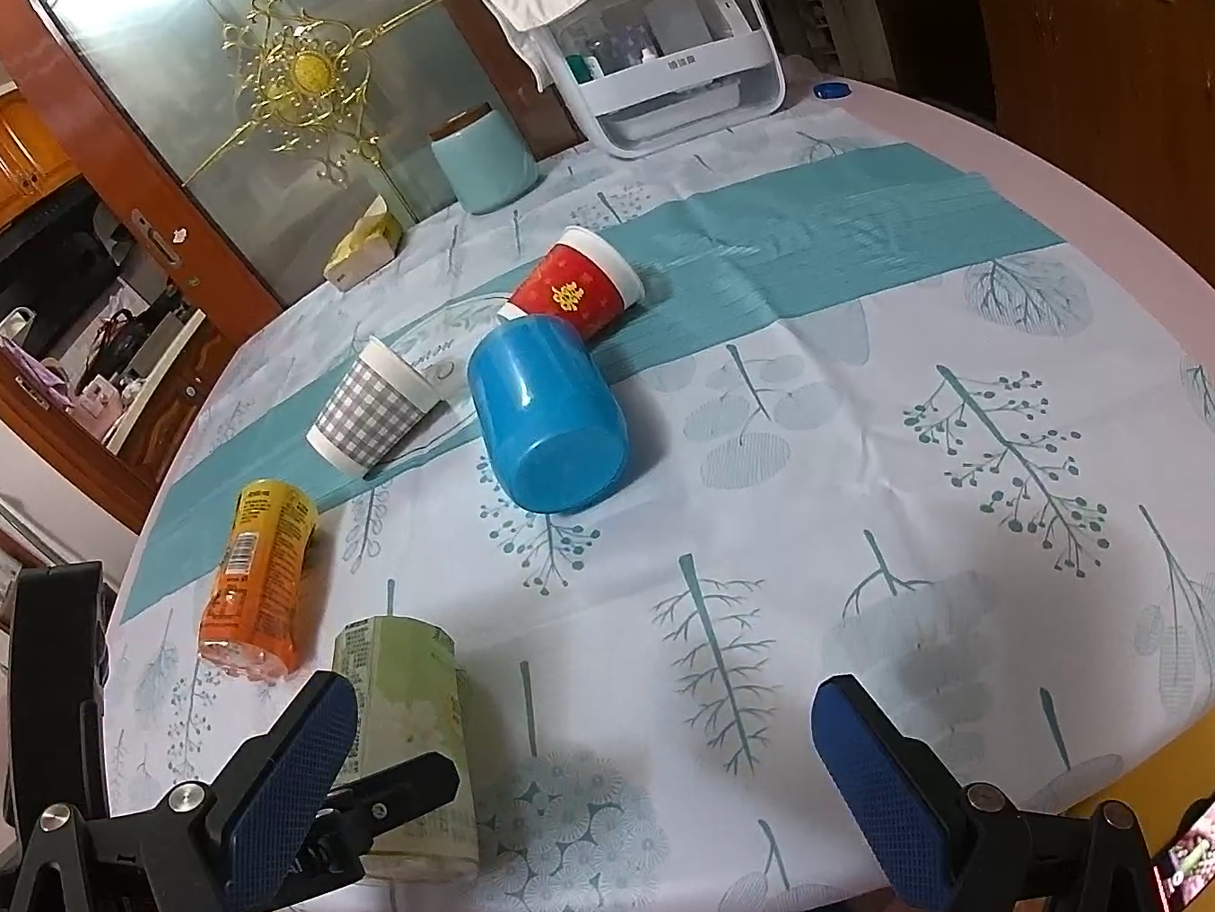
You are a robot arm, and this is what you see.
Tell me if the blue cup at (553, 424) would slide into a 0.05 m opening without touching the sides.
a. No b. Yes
a. No
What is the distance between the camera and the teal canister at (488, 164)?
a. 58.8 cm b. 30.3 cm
a. 58.8 cm
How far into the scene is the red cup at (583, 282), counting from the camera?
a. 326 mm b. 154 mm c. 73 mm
a. 326 mm
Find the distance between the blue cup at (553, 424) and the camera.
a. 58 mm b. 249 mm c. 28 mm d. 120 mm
b. 249 mm
